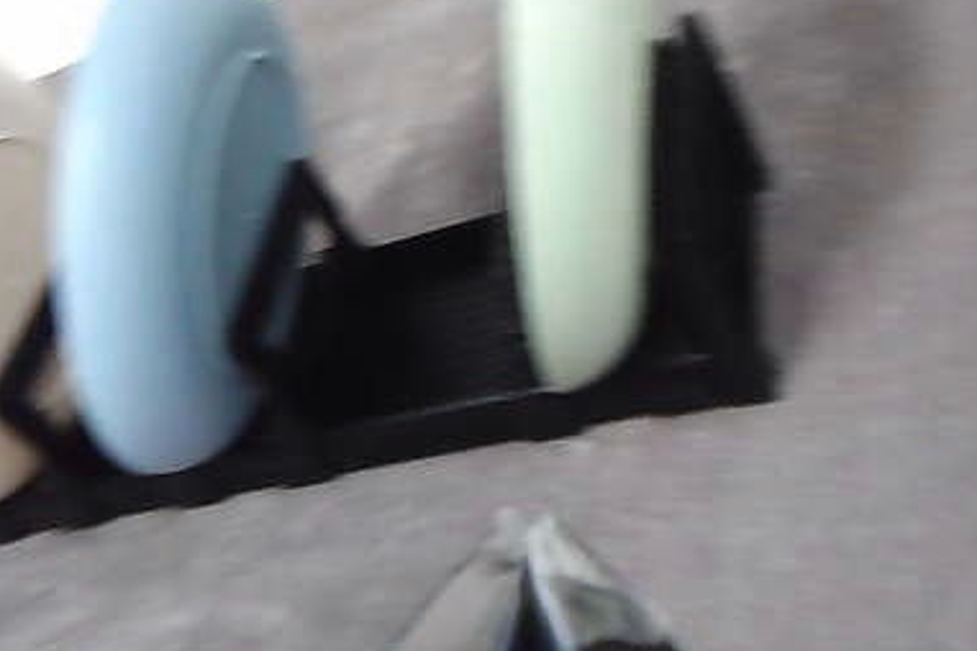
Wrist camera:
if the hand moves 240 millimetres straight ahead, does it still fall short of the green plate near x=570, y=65 no
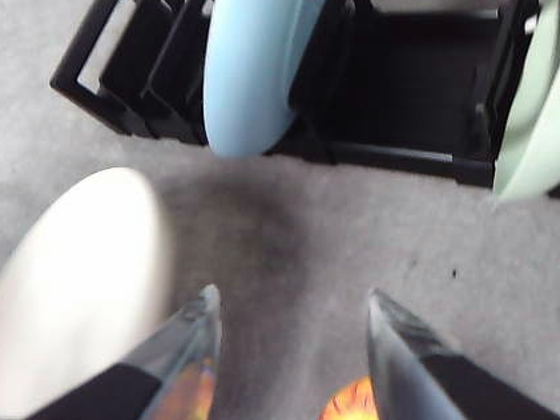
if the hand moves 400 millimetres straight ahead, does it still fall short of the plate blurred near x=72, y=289 no
